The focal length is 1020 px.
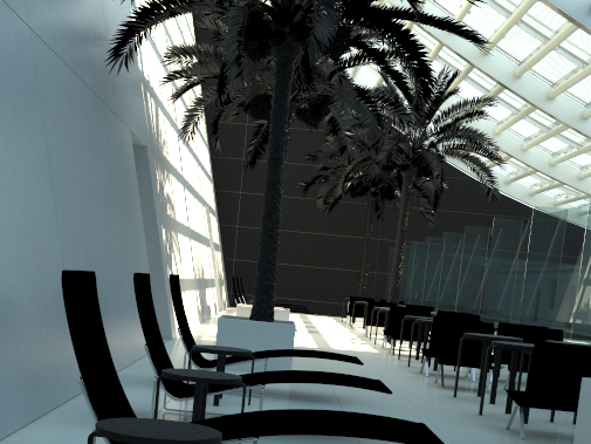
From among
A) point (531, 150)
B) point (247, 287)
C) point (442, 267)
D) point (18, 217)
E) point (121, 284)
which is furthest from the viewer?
point (247, 287)

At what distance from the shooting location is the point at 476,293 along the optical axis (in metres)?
21.6

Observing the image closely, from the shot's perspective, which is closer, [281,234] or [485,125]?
[485,125]

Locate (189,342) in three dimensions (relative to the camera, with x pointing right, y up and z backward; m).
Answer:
(-1.11, -1.25, -10.55)

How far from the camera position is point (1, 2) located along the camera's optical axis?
8.38 m

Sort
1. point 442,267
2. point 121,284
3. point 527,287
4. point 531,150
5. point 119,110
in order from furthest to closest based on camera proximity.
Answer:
1. point 531,150
2. point 442,267
3. point 527,287
4. point 119,110
5. point 121,284

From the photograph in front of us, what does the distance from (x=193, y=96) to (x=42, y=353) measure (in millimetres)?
25608

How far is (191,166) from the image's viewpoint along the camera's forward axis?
2760 cm

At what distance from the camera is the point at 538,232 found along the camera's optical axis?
15957mm

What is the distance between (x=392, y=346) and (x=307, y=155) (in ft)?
56.4

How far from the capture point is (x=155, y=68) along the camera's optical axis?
20944 mm

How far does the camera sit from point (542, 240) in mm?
15958

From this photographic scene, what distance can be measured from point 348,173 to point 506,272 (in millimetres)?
9569

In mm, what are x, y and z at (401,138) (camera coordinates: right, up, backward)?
(2537, 1931, -25536)

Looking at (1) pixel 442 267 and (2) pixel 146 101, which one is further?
(1) pixel 442 267

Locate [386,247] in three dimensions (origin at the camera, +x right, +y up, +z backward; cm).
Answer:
(335, -100, -3834)

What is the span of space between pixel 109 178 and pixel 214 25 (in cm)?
632

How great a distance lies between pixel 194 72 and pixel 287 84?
5.45 m

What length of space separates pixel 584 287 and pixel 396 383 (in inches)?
103

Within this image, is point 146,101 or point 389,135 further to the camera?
point 389,135

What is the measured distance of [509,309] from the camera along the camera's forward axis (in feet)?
61.4

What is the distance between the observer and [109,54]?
13.2m

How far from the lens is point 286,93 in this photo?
1375 cm
